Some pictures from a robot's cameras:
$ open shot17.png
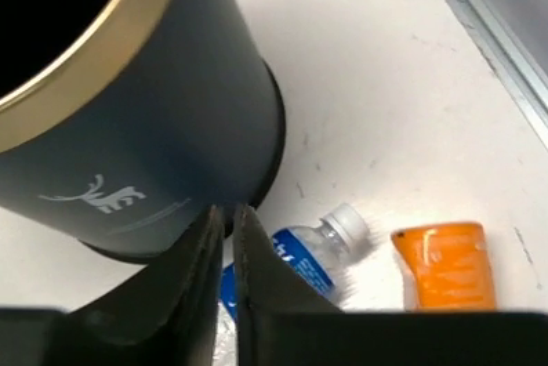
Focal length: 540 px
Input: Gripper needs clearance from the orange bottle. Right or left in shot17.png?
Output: left
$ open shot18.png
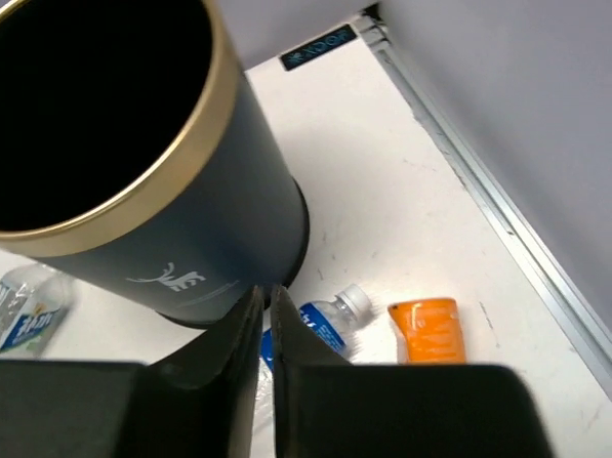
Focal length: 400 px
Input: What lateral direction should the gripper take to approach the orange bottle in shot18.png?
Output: right
